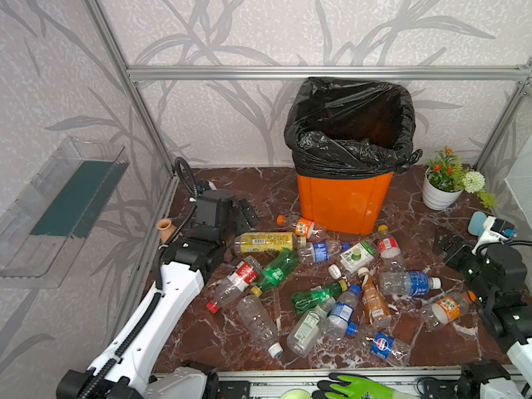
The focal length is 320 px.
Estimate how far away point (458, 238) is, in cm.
68.6
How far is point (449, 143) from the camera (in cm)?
120.1
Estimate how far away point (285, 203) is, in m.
1.129
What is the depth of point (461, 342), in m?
0.835
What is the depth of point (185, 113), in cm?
108.8
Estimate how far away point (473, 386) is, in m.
0.654
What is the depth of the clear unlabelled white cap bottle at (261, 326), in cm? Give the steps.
Opposite edges: (244, 296), (278, 357)
Real span ≈ 17.4 cm
Span in pixels = sqrt((278 - 244)^2 + (357 - 296)^2) = 70 px
Distance from the camera = focal length * real span / span in pixels = 320 * 17.4 / 70 = 79.5 cm
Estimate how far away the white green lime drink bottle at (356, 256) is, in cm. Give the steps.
Opposite edges: (341, 266), (372, 246)
Real span ≈ 11.5 cm
Span in pixels = sqrt((372 - 341)^2 + (266 - 246)^2) = 37 px
Distance from the camera = focal length * real span / span in pixels = 320 * 11.5 / 37 = 99.5 cm
